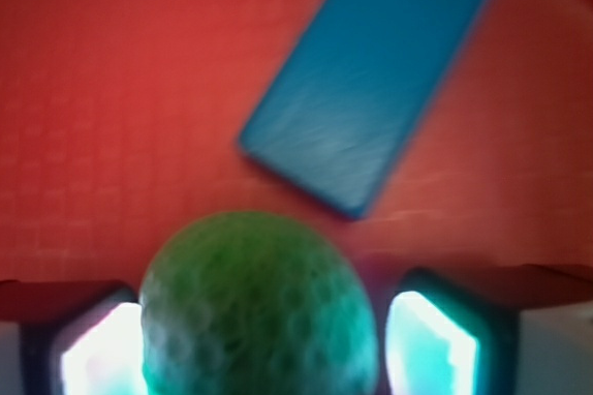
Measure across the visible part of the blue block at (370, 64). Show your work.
Physical span ≈ 3.5 cm
Opposite edges: (307, 28), (431, 99)
Span in pixels = √((431 − 307)² + (99 − 28)²) = 143 px
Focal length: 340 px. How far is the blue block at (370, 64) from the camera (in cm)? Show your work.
Depth = focal length × physical span / span in pixels = 340 × 3.5 / 143 = 8.3 cm
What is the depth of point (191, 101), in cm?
9.5
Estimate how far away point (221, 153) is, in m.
0.092
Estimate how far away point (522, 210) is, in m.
0.081
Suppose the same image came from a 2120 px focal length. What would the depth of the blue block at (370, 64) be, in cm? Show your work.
Depth = focal length × physical span / span in pixels = 2120 × 3.5 / 143 = 51.9 cm
